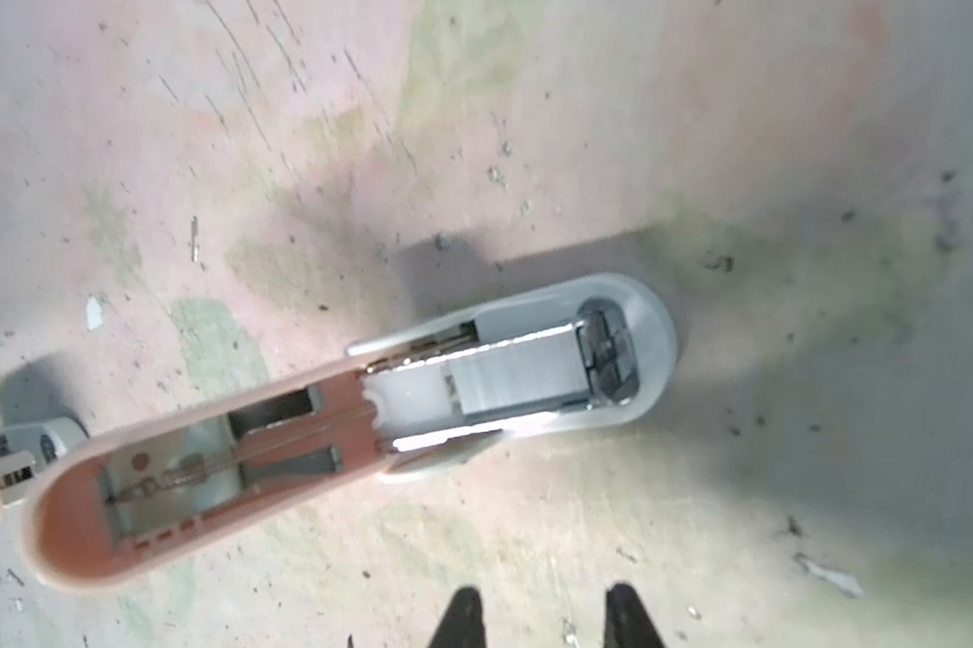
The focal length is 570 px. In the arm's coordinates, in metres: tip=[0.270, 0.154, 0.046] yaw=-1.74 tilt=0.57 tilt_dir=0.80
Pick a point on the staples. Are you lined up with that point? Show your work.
Staples: pixel (515, 382)
Where the gripper would land: (603, 515)
Error right in the picture ≈ -0.012 m
Error up in the picture ≈ 0.030 m
Picture right, in the arm's axes = (cos(yaw), sin(yaw)) = (cos(-1.74), sin(-1.74)) = (-0.168, -0.986)
Picture up, in the arm's axes = (-sin(yaw), cos(yaw)) = (0.986, -0.168)
Move = error right × picture right + error up × picture up = -0.012 × (-0.168, -0.986) + 0.030 × (0.986, -0.168) = (0.032, 0.007) m
Target = tip + move = (0.270, 0.154) + (0.032, 0.007) = (0.302, 0.161) m
Distance to move = √(0.032² + 0.007²) = 0.033 m
Lined up (within 0.02 m)? 0.033 ≥ 0.02, so no
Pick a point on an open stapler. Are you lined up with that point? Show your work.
Open stapler: pixel (256, 453)
Where the gripper would land: (603, 515)
Error right in the picture ≈ -0.051 m
Error up in the picture ≈ 0.020 m
Picture right, in the arm's axes = (cos(yaw), sin(yaw)) = (cos(-1.74), sin(-1.74)) = (-0.168, -0.986)
Picture up, in the arm's axes = (-sin(yaw), cos(yaw)) = (0.986, -0.168)
Move = error right × picture right + error up × picture up = -0.051 × (-0.168, -0.986) + 0.020 × (0.986, -0.168) = (0.028, 0.047) m
Target = tip + move = (0.270, 0.154) + (0.028, 0.047) = (0.298, 0.201) m
Distance to move = √(0.028² + 0.047²) = 0.055 m
Lined up (within 0.02 m)? 0.055 ≥ 0.02, so no
